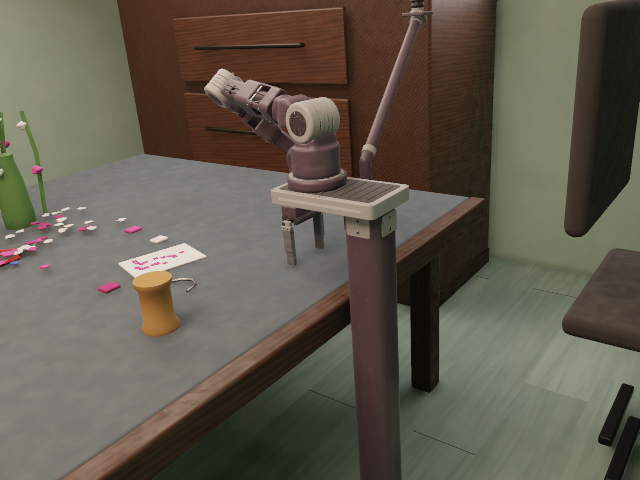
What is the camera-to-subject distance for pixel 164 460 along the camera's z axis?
0.978 m

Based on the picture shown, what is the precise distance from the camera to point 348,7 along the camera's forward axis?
2.451 metres

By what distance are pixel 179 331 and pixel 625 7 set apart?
127.2cm

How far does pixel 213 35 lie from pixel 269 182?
1.036 m

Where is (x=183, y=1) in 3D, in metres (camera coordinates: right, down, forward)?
(-0.679, -1.186, 2.987)

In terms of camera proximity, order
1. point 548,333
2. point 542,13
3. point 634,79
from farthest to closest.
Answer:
point 542,13, point 548,333, point 634,79

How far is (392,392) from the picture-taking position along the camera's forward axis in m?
1.356

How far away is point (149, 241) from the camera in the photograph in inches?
70.37

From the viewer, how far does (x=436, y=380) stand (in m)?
2.200

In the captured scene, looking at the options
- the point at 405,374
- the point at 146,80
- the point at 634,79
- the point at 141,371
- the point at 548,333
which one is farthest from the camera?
the point at 146,80

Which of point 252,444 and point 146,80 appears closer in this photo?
point 252,444

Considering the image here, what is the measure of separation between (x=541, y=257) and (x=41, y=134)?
297.4cm

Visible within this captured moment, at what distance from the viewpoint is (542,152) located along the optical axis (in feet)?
9.511

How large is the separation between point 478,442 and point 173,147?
232.2 cm

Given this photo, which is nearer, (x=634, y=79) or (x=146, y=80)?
(x=634, y=79)

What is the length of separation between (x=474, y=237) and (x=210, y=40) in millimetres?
1623

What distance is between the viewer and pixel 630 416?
187.2 cm

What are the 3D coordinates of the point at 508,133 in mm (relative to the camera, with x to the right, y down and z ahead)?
(931, -526, 2967)

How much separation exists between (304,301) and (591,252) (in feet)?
6.791

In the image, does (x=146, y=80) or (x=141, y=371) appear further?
(x=146, y=80)

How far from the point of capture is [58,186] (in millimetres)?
2459

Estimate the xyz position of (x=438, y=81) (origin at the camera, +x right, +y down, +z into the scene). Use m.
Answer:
(0.474, -0.634, 2.404)

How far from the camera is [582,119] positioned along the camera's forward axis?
54.53 inches
